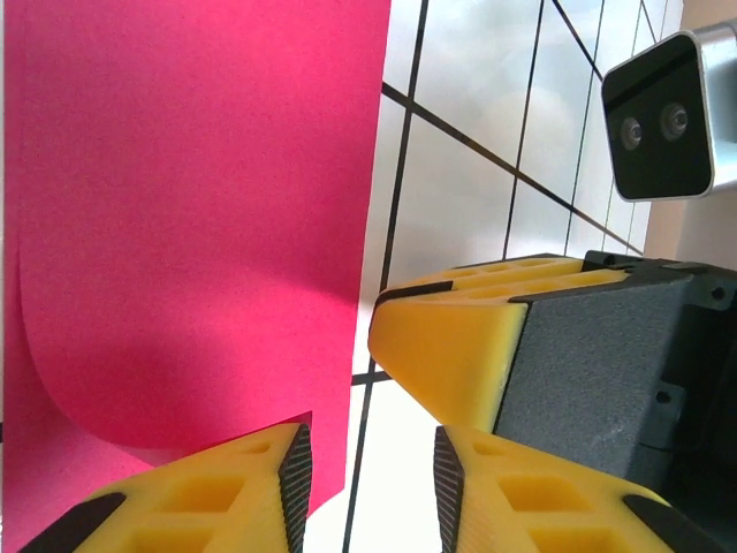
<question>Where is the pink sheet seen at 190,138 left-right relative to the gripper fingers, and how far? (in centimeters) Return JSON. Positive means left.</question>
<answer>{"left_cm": 4.2}</answer>
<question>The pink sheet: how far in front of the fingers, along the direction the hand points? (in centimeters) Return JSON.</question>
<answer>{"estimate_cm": 3.9}</answer>
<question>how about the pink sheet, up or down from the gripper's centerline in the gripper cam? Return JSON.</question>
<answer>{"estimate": "up"}</answer>
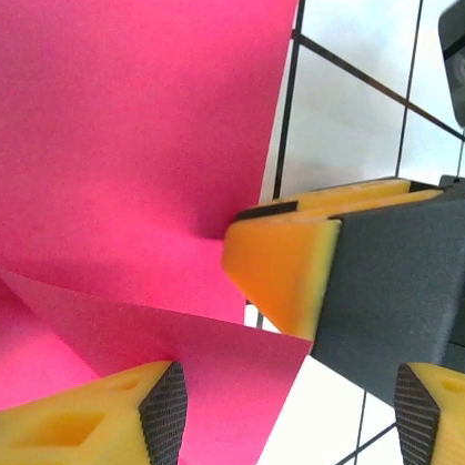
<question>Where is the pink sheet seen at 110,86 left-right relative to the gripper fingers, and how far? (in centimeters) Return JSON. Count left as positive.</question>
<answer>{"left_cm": 4.6}</answer>
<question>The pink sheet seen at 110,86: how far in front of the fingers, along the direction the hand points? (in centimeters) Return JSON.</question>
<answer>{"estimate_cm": 4.7}</answer>
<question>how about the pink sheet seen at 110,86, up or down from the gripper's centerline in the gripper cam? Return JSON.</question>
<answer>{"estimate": "up"}</answer>
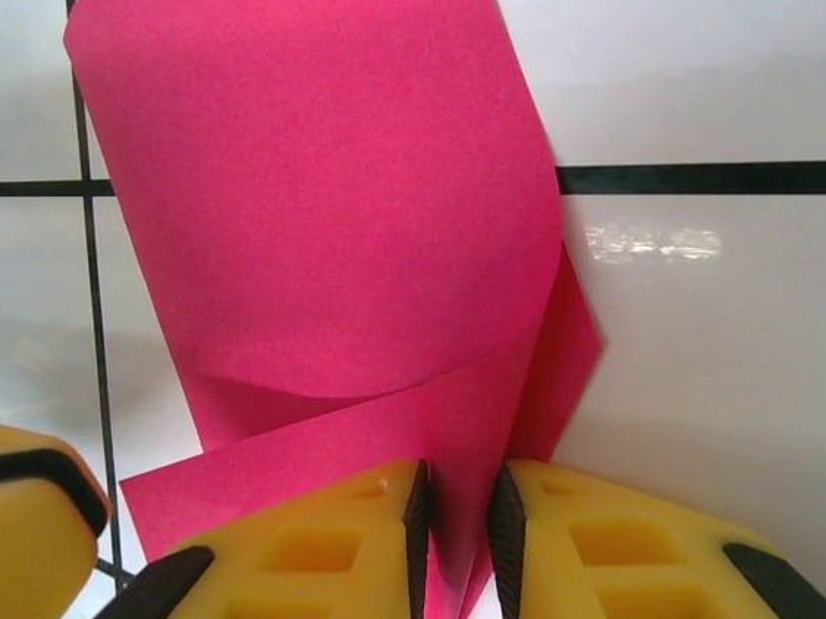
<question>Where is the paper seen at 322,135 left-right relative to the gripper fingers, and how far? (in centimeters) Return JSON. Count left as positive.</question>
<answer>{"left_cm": 2.5}</answer>
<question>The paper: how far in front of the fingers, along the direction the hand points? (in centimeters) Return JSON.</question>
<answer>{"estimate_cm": 3.3}</answer>
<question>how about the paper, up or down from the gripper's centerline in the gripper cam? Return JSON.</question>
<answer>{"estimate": "up"}</answer>
